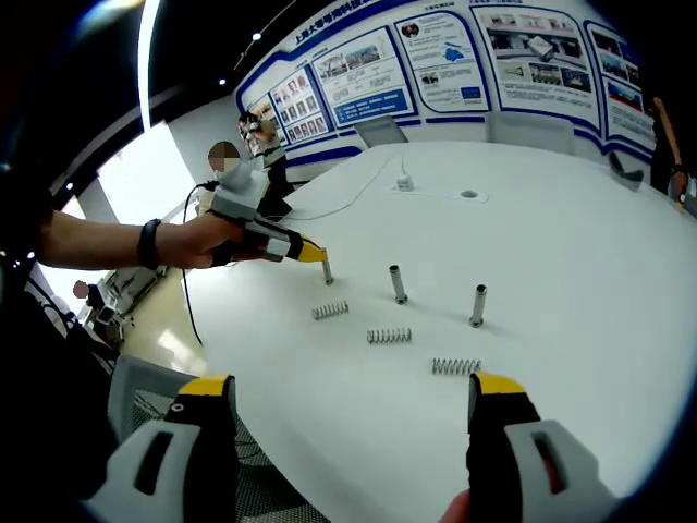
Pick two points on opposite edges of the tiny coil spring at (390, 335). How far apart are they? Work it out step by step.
Real size ≈ 5.2 cm
Endpoints: (367, 335), (411, 335)
Apparent size = 411 − 367 = 44 px
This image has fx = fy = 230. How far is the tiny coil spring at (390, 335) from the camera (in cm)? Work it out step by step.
Depth = focal length × real size / apparent size = 230 × 5.2 / 44 = 27.2 cm
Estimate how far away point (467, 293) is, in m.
0.270
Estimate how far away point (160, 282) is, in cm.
295.7
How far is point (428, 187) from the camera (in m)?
0.536
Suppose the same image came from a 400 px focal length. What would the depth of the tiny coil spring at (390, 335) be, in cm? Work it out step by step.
Depth = focal length × real size / apparent size = 400 × 5.2 / 44 = 47.3 cm
